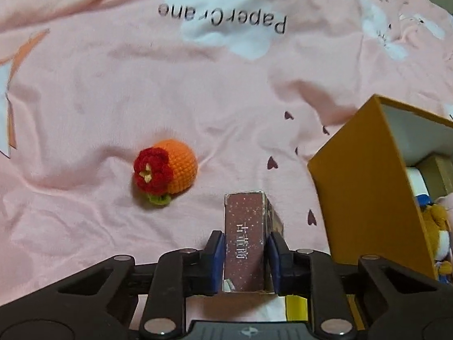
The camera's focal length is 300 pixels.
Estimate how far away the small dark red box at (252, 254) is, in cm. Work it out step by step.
True size: about 4.7 cm
Edges: (251, 292), (254, 191)
Apparent size = sqrt((254 - 251)^2 + (292 - 191)^2) = 101 px
Distance from the camera = focal length * true size / apparent size = 300 * 4.7 / 101 = 14.0 cm
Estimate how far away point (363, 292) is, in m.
0.085
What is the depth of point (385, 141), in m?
0.204
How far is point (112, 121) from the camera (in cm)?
21.7
